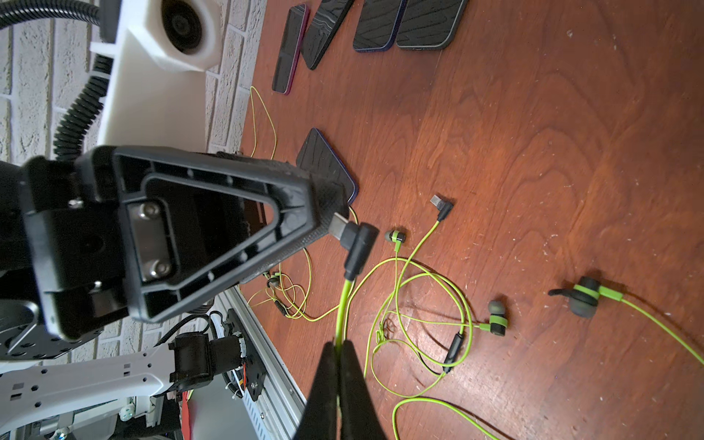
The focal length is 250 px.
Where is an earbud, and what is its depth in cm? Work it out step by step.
Location: (585, 294)
Edge pixels: (575, 314), (593, 279)
Apparent size = √((593 − 575)² + (314 − 279)²) = 39 px
Real size ≈ 2.4 cm
Depth = focal length × real size / apparent size = 250 × 2.4 / 39 = 15.4 cm
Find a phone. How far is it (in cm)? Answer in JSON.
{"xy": [431, 19], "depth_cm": 25.5}
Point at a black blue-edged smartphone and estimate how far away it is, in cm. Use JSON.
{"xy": [375, 19], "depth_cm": 31.1}
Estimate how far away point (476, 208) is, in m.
0.217
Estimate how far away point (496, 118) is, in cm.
21.0
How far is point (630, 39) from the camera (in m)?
0.157
